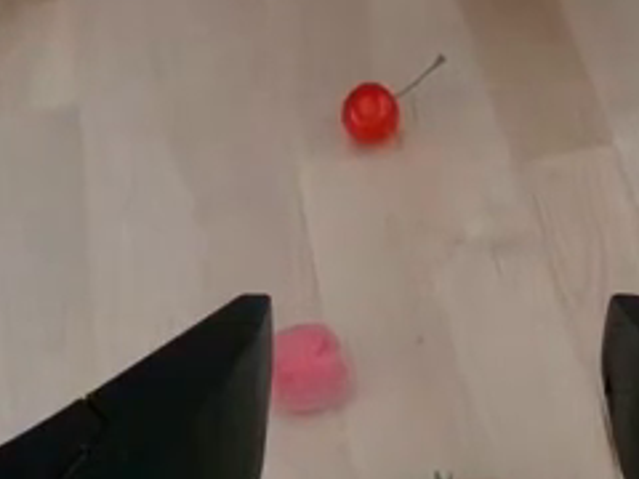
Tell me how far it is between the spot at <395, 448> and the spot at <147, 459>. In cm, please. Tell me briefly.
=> About 27.6 cm apart.
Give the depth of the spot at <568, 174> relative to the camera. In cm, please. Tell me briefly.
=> 37.5 cm.
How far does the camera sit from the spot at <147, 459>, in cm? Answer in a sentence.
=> It's about 6.8 cm away.
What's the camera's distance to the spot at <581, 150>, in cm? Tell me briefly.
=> Depth: 37.9 cm.
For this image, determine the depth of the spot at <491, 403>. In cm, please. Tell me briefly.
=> Depth: 33.8 cm.
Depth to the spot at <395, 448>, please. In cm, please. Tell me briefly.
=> About 33.4 cm from the camera.
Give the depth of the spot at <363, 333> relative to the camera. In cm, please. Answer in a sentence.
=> It's roughly 35.3 cm from the lens.
